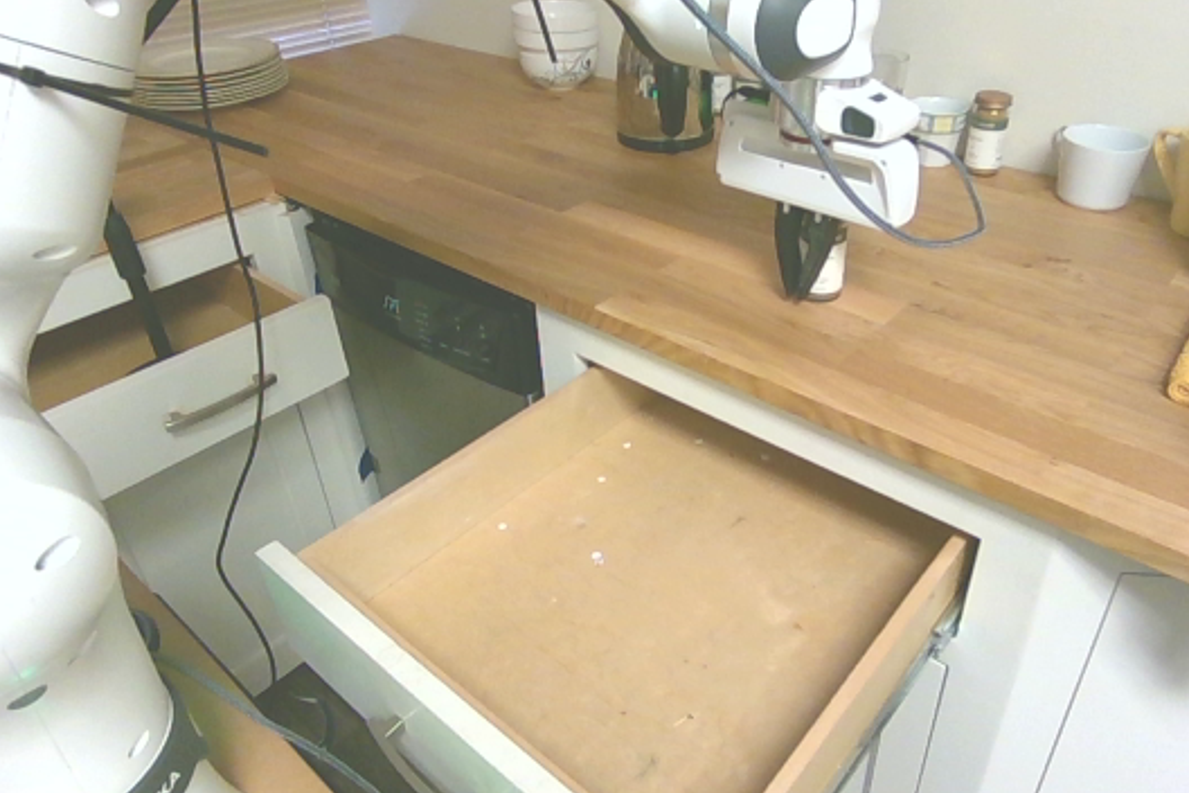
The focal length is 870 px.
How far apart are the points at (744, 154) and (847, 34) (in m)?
0.176
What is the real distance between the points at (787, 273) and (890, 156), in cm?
17.3
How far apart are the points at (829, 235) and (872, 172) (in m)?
0.086
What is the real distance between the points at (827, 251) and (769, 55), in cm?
23.7
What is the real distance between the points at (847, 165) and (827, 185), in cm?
2.7
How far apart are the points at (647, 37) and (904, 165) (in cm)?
23.7
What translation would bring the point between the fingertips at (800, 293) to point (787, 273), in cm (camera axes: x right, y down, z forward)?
-1.5, -1.9, -1.2
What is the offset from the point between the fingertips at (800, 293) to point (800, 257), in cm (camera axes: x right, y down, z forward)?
-0.2, -3.5, -1.1
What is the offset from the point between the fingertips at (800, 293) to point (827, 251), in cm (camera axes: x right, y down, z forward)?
1.9, -3.8, -3.8
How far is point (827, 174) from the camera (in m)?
0.774
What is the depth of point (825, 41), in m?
0.659
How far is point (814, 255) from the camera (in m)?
0.826
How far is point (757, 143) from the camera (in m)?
0.816
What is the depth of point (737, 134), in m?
0.825
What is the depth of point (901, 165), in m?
0.727
